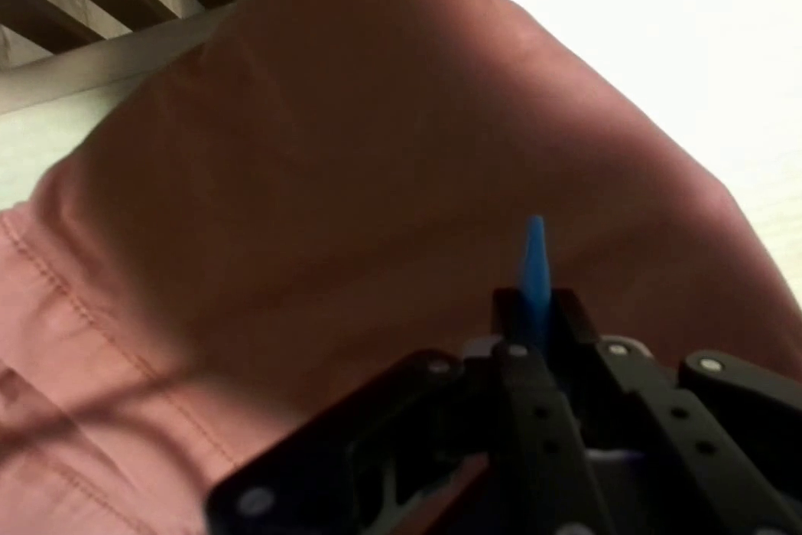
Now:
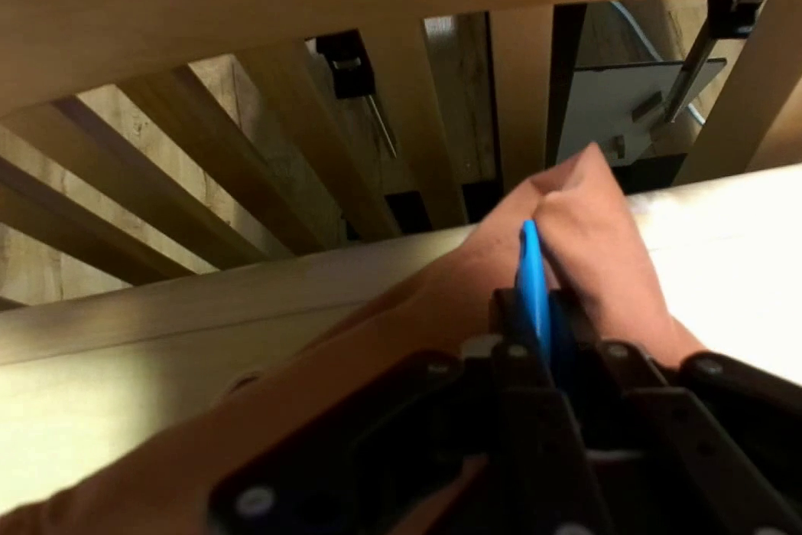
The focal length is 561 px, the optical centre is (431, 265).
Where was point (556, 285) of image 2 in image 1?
moved
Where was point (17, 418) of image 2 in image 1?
[11, 159]
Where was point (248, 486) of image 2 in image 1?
on the gripper
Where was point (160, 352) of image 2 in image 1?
[119, 94]
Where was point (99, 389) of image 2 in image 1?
[74, 130]
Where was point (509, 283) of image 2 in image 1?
moved
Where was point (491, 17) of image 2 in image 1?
out of view
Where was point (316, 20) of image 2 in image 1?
out of view
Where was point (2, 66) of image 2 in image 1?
out of view
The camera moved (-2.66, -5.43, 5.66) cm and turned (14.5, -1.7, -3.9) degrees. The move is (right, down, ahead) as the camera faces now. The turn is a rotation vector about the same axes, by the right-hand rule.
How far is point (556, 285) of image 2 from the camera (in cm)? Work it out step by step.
In image 1: it moved, so can't triangulate
Depth by eye ≈ 16.4 cm
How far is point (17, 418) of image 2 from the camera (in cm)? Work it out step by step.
In image 1: (11, 159)
Lens distortion: small
Corrected for the turn = (11, 159) rotated by (-14.5, 1.7, 3.9) degrees = (48, 276)
Disparity in y = 276 - 418 = -142 px
Pixels from centre = 276 - 265 = 11 px
Depth = (focal length · move down - pixels from centre · move ahead) / disparity = (561 · (-5.43) - 11 · 5.66) / (-142) = (-3046.23 - 62.26) / (-142) = -3108.49 / (-142) = 21.9 cm
